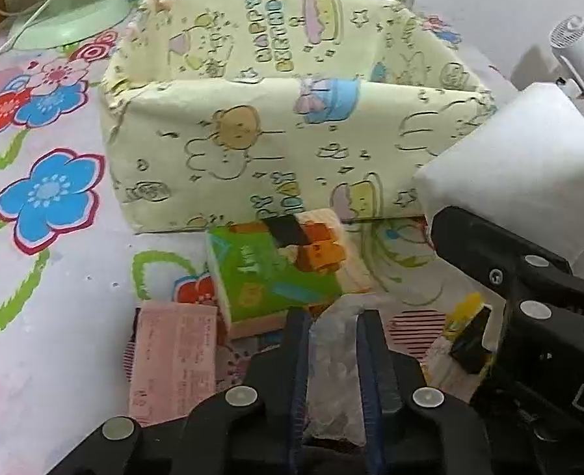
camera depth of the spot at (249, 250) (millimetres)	195
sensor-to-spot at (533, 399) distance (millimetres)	69
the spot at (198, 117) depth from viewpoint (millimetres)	159
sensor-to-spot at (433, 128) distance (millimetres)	191
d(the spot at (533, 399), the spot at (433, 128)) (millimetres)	153
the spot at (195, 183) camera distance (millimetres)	191
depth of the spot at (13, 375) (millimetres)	160
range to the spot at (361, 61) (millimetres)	307
